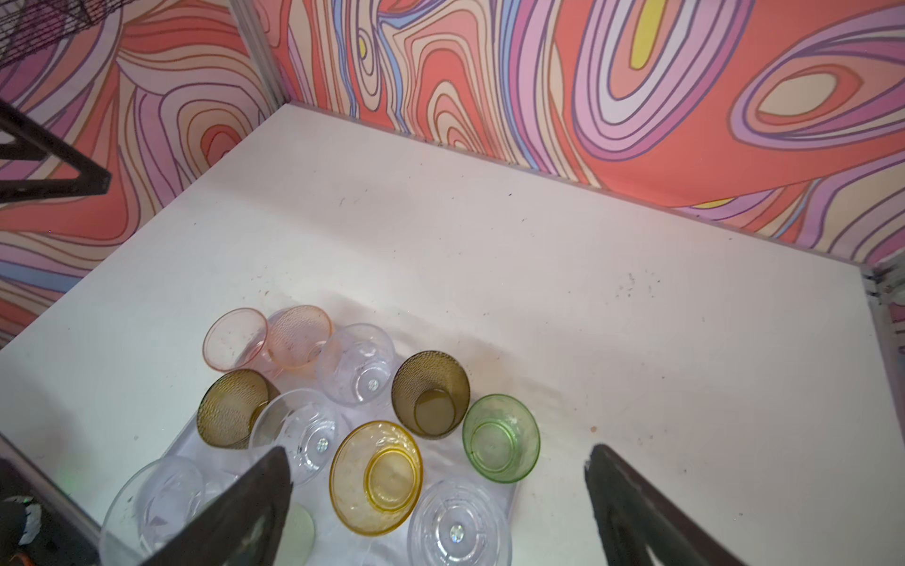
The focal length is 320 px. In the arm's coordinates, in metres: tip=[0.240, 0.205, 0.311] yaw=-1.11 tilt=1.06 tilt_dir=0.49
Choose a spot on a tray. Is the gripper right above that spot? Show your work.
Tray: at (341, 547)
Going straight down, the gripper lands at: (445, 495)
Error right in the picture ≈ -0.109 m
Error up in the picture ≈ -0.041 m
Picture right, in the arm's axes = (cos(yaw), sin(yaw)) = (cos(-1.11), sin(-1.11)) = (0.445, -0.896)
Picture up, in the arm's axes = (-sin(yaw), cos(yaw)) = (0.896, 0.445)
Move = error right × picture right + error up × picture up = -0.109 × (0.445, -0.896) + (-0.041) × (0.896, 0.445) = (-0.085, 0.079) m
New position = tip + move = (0.240, 0.205) + (-0.085, 0.079) = (0.155, 0.284) m
Length of the move = √((-0.085)² + 0.079²) = 0.116 m
Lined up (within 0.02 m)? 0.116 ≥ 0.02, so no
